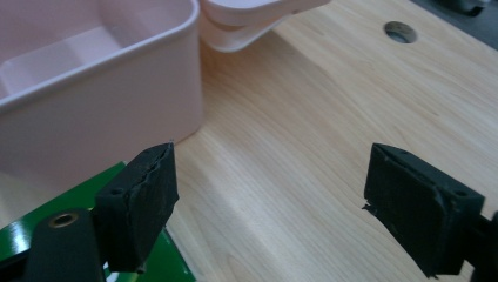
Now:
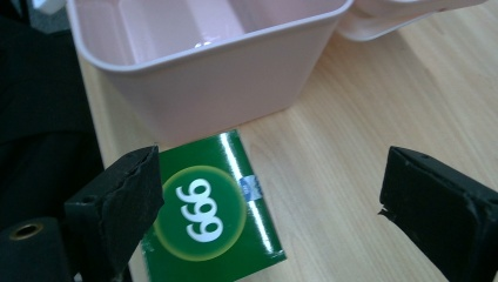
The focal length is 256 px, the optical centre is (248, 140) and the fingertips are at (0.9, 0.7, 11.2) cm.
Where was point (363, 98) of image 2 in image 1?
[268, 103]
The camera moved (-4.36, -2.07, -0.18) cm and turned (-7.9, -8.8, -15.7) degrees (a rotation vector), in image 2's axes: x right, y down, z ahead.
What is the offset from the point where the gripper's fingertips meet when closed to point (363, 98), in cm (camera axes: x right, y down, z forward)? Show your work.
Same point in image 1: (268, 103)
Lens distortion: small
Without the rotation = (268, 103) rotated by (7.9, 8.8, 15.7) degrees = (324, 78)
Parallax in x = 324 - 363 = -39 px
Pixels from centre = 324 - 248 = 76 px
Depth = (focal length × move right - pixels from centre × move ahead) / parallax = (256 × (-4.36) - 76 × (-0.18)) / (-39) = (-1116.16 - (-13.68)) / (-39) = -1102.48 / (-39) = 28.3 cm
Right of the camera ≈ 12.8 cm
Down from the camera ≈ -4.8 cm
From the fingertips = (right, down, depth) - fingertips = (12.8, -4.8, 28.3) - (0.9, 0.7, 11.2) = (11.9, -5.5, 17.1) cm
Would the fingertips close on that exact spot? no
